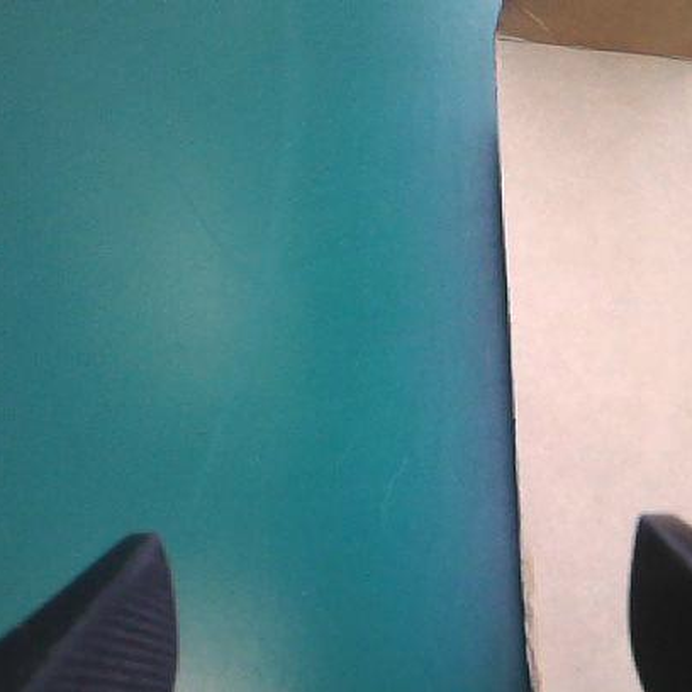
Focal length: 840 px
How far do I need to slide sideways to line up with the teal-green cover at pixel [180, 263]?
Left 0.088 metres.
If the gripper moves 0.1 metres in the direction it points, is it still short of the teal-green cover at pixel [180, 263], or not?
Yep.
